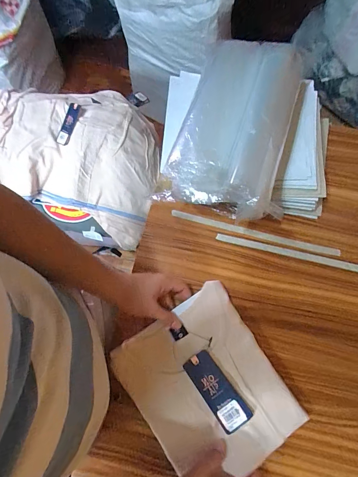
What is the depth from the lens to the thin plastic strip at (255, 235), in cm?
53.1
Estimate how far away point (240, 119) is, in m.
0.411
